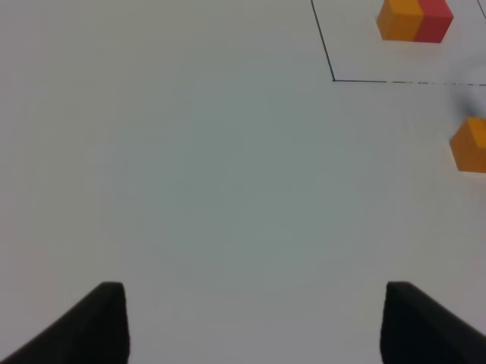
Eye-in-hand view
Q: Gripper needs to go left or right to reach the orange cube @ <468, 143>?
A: Looks like right.
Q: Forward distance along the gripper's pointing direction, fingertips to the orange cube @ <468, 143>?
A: That'd be 33.6 centimeters.
